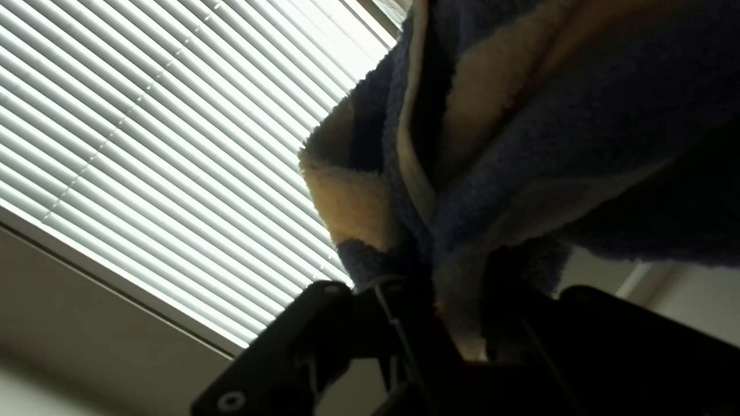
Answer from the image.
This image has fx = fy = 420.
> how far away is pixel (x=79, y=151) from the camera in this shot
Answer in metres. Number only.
1.21
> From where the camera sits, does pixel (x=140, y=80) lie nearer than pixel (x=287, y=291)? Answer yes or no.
Yes
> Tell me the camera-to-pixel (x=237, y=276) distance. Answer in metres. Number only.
1.41
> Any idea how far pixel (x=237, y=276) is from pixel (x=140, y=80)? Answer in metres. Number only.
0.66
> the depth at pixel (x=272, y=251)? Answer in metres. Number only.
1.42
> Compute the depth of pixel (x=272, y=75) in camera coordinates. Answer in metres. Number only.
1.31
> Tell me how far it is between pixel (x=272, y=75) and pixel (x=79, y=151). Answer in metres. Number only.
0.59
